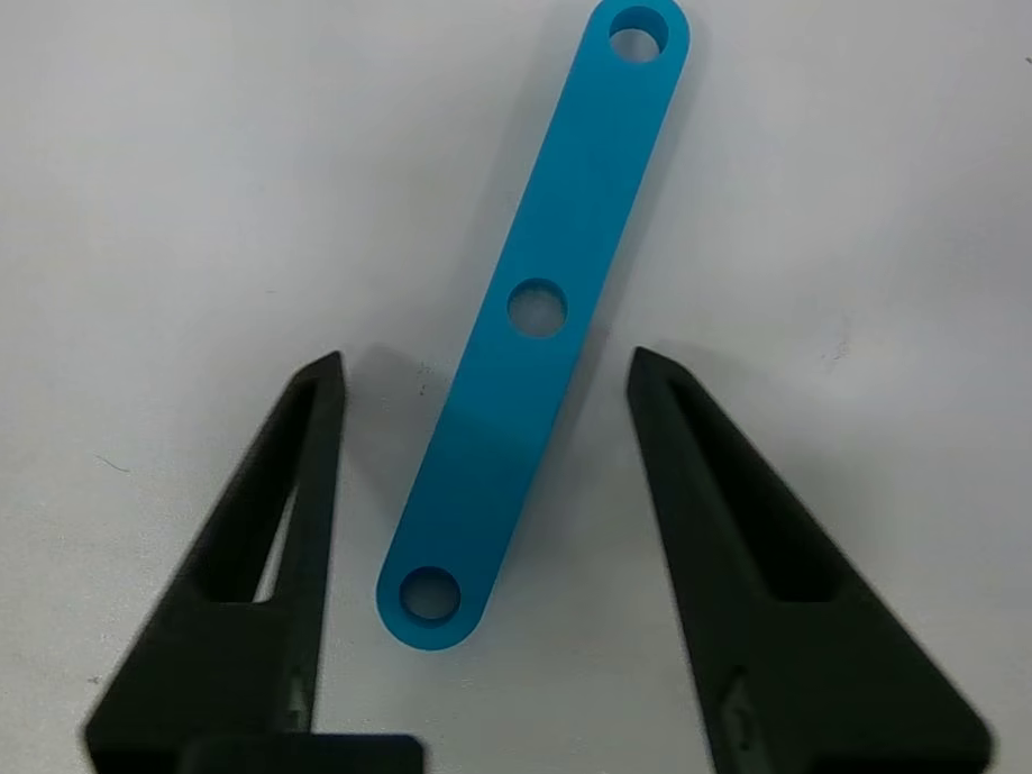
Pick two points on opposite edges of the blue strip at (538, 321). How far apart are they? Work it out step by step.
Actual span ≈ 1.8 cm
Endpoints: (483, 301), (584, 339)
Span in pixels = √((584 − 483)² + (339 − 301)²) = 108 px
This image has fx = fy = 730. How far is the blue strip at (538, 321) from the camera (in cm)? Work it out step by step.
Distance from the camera = focal length × actual span / span in pixels = 730 × 1.8 / 108 = 12.2 cm
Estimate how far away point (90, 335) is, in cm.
13.1
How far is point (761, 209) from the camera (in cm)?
13.0
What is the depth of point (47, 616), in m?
0.127
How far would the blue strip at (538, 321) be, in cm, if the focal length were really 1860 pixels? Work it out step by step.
Distance from the camera = focal length × actual span / span in pixels = 1860 × 1.8 / 108 = 31.0 cm
